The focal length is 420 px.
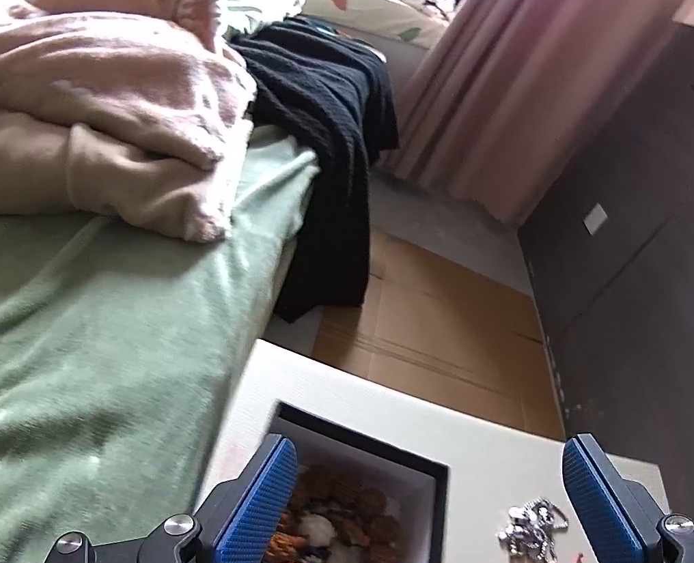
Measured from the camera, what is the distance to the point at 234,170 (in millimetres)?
438

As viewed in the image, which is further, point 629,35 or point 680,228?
point 629,35

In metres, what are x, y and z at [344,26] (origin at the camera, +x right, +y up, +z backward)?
(-0.052, 0.938, -1.350)

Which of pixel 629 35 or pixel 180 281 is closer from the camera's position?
pixel 180 281

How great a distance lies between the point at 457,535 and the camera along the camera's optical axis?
0.784 feet

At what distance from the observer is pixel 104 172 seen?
0.963ft

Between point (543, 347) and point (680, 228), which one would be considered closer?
point (680, 228)

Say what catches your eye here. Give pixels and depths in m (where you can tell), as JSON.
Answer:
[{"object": "silver chain", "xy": [529, 531]}, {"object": "green cover", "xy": [48, 329]}, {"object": "black garment", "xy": [327, 139], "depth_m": 0.591}]

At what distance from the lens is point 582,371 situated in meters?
0.985

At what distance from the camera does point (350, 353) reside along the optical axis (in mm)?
921

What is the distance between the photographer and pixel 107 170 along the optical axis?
0.967 ft

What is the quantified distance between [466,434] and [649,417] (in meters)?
0.688

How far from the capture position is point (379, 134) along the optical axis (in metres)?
1.085

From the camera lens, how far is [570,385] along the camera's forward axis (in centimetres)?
100.9

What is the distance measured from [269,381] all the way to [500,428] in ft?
0.639

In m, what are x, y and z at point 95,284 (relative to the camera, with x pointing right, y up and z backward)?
(-0.197, 0.003, -0.285)

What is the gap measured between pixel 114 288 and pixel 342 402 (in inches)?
7.73

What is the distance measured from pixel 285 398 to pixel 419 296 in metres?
0.908
